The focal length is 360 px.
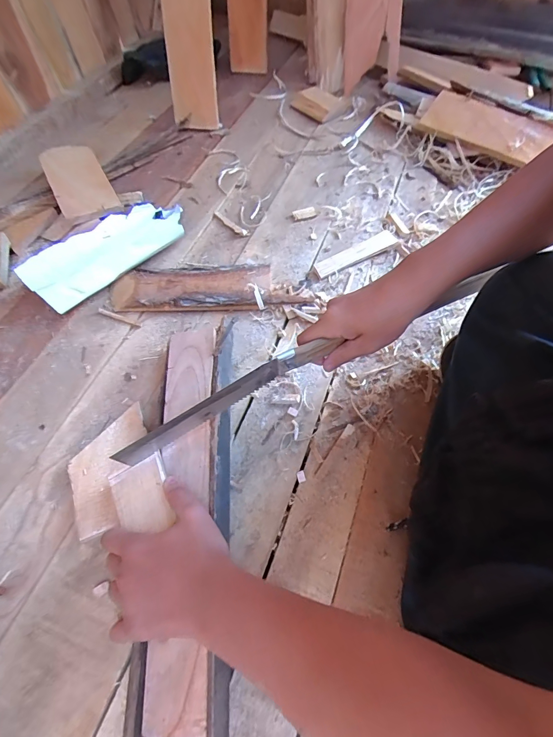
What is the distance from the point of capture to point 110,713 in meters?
0.322

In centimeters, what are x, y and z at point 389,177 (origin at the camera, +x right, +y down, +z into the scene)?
(22.5, -38.0, 71.6)

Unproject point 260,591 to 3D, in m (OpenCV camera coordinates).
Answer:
(-0.011, 0.156, 0.252)

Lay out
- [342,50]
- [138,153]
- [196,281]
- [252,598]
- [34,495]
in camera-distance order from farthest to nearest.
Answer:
[342,50] → [138,153] → [196,281] → [34,495] → [252,598]

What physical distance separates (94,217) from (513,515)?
0.708 m

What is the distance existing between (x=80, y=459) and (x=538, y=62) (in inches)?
48.01

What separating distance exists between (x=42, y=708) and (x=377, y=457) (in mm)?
404

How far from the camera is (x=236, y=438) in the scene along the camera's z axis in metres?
0.451

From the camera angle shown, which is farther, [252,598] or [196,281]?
[196,281]

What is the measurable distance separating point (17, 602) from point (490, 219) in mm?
585

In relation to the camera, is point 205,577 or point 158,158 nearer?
point 205,577

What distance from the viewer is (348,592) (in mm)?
372

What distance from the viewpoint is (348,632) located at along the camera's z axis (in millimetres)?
209

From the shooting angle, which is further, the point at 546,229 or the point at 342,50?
the point at 342,50

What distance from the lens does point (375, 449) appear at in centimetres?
44.4

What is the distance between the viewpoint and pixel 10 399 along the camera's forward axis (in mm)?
468

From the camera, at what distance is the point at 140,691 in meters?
0.304

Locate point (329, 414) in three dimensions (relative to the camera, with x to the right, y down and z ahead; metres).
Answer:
(0.069, 0.060, 0.469)

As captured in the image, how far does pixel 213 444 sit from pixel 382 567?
8.78 inches

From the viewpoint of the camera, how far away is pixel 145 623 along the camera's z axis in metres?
0.287

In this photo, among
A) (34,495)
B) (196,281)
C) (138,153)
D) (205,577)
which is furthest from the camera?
(138,153)

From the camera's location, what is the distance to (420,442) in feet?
1.490

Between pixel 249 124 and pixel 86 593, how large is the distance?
2.990ft
